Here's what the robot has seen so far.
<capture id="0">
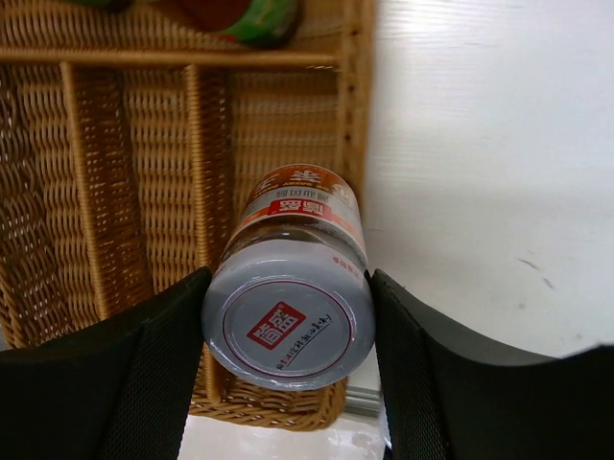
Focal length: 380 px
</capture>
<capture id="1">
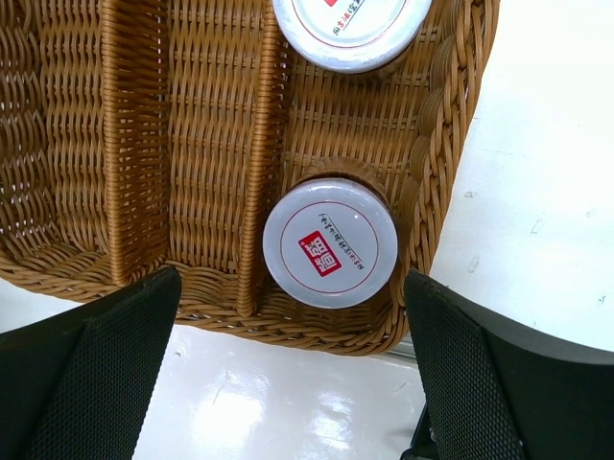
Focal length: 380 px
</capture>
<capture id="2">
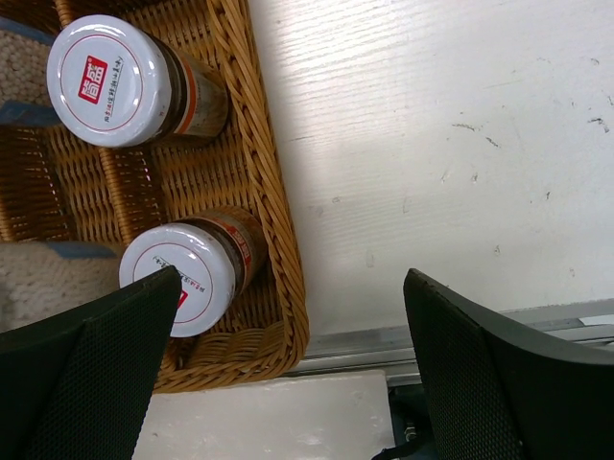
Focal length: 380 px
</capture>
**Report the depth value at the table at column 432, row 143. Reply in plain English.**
It's about 263 millimeters away.

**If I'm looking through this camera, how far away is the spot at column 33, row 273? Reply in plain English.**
190 millimeters, roughly.

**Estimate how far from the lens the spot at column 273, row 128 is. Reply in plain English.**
The spot at column 273, row 128 sits about 275 millimeters away.

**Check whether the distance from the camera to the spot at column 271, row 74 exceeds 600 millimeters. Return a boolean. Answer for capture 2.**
False

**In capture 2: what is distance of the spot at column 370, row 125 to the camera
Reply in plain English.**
The spot at column 370, row 125 sits about 265 millimeters away.

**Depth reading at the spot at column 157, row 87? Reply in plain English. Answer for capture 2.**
Around 178 millimeters.

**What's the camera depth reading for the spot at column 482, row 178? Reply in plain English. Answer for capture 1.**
Its depth is about 248 millimeters.

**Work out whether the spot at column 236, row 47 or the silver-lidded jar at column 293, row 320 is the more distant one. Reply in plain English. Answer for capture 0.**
My answer is the spot at column 236, row 47.

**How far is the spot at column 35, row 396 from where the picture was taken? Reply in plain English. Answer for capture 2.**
It's 70 millimeters away.

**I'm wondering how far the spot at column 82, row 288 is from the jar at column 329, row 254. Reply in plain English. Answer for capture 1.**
185 millimeters or so.

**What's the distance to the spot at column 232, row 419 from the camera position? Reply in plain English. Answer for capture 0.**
I'd estimate 303 millimeters.

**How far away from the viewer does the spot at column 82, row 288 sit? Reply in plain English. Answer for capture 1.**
The spot at column 82, row 288 sits about 254 millimeters away.

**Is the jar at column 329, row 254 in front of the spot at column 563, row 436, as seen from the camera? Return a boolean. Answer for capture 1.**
False

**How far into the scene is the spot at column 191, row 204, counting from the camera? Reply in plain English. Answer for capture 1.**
Somewhere near 279 millimeters.

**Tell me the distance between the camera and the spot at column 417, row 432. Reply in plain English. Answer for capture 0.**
Around 87 millimeters.

